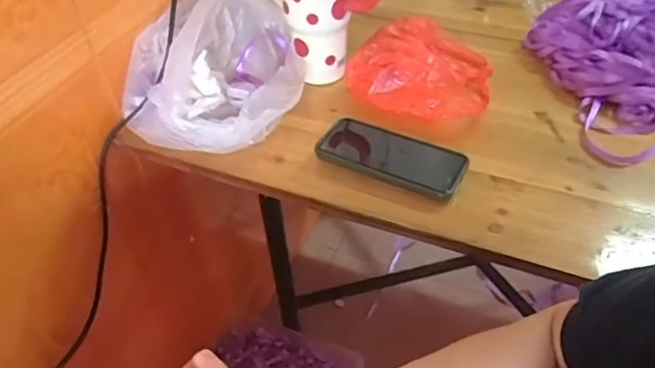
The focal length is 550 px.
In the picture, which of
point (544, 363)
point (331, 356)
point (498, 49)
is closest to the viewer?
point (544, 363)

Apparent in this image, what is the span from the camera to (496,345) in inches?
15.72

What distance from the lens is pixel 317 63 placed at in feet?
2.372

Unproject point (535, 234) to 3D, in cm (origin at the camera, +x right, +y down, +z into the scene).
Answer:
(20.9, 5.1, 54.4)

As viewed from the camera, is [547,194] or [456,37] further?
[456,37]

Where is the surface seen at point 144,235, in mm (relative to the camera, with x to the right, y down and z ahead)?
(-280, 80, 848)

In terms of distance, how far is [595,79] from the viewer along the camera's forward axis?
2.232ft

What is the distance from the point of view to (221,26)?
732 millimetres

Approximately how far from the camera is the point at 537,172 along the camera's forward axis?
1.994 feet

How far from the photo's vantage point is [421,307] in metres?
1.380

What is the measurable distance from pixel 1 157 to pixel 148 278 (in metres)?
0.370

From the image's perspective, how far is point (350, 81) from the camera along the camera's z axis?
0.702m

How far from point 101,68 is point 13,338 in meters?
0.329

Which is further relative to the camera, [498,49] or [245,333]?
[245,333]

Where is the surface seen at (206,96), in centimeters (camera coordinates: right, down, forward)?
(-14.4, -10.4, 66.6)

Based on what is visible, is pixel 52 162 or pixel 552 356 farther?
pixel 52 162

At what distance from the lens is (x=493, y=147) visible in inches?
24.85

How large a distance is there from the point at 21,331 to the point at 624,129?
754mm

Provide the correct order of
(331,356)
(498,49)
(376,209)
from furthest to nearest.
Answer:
(331,356)
(498,49)
(376,209)

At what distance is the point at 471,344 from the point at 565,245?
189 mm

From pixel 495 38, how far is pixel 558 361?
55.3cm

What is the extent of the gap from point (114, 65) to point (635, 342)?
2.027ft

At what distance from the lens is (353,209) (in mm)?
582
